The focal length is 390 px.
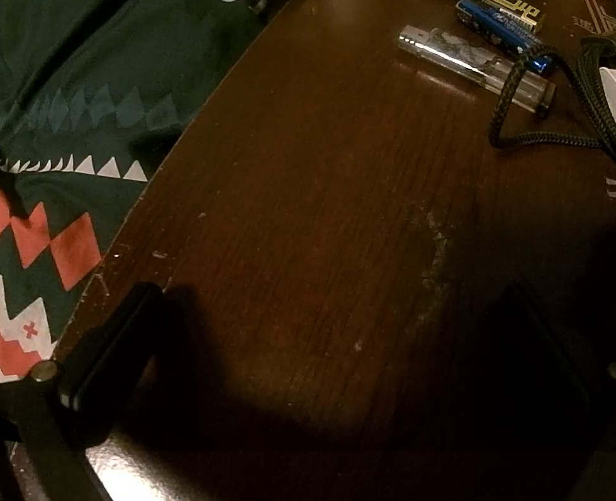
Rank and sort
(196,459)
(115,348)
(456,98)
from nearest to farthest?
1. (115,348)
2. (196,459)
3. (456,98)

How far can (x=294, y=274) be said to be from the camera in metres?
0.144

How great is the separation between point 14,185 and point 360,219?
19.8cm

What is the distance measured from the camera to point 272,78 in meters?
0.183

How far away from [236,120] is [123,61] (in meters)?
0.088

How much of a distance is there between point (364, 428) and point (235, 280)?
71 mm

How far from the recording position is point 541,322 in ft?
0.286

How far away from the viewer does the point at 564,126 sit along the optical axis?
0.163 metres

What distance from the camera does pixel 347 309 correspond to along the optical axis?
137 millimetres

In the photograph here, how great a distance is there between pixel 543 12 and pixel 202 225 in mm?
263

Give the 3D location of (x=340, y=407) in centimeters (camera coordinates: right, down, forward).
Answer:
(1.0, 5.4, 12.3)

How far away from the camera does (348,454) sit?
11.5cm

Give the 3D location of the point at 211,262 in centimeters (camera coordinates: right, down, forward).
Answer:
(-3.7, 0.5, 14.7)

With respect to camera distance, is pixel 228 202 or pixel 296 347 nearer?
pixel 296 347

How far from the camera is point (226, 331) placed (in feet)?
0.447

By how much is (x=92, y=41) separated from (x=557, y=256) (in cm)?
28.3

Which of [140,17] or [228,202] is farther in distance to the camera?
[140,17]

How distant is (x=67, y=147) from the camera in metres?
0.185

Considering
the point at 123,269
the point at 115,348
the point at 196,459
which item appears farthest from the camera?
the point at 123,269

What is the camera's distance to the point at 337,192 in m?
0.157

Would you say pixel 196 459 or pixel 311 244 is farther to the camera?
pixel 311 244

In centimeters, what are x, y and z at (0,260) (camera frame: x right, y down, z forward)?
(-17.4, 1.5, 16.9)

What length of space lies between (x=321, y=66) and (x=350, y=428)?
0.553 feet
